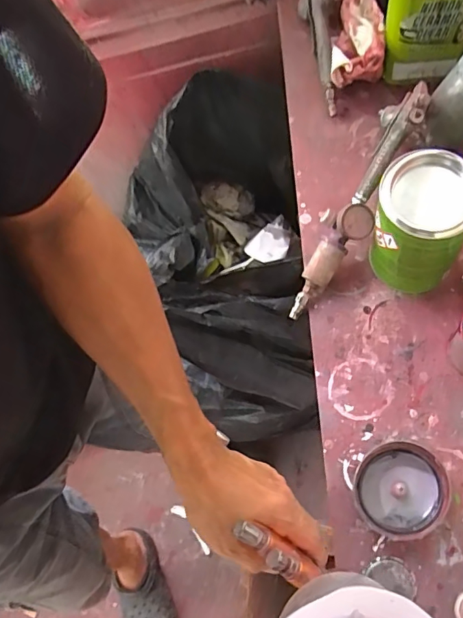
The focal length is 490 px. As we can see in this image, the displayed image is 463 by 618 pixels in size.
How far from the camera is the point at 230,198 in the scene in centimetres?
110.2

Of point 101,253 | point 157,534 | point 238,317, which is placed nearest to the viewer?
point 101,253

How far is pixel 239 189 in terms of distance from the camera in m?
1.107

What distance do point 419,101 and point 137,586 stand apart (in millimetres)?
1091

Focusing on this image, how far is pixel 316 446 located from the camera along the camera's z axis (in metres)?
1.260

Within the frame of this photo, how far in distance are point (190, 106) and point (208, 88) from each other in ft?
0.137

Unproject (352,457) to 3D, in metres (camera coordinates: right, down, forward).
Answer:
(0.141, 0.174, 0.538)

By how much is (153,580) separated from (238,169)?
912mm

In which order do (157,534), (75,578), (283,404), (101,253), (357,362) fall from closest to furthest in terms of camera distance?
(101,253) < (357,362) < (75,578) < (283,404) < (157,534)

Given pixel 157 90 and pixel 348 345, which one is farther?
pixel 157 90

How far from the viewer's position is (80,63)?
1.071ft

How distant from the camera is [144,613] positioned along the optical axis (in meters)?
1.082

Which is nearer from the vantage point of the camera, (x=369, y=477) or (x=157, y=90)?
(x=369, y=477)

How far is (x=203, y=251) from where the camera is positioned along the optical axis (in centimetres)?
106.1

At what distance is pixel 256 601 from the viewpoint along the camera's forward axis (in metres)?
0.542

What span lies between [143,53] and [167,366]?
2.304 feet

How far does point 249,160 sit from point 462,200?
1.933 feet

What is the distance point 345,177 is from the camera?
0.702 metres

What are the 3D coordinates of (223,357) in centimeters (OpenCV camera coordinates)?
(-1.0, 9.5, 92.1)

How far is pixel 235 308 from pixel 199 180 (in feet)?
1.015

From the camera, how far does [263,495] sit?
0.392 metres

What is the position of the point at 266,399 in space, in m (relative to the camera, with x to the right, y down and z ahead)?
(0.075, 0.194, 1.007)

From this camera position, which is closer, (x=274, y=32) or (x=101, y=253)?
(x=101, y=253)
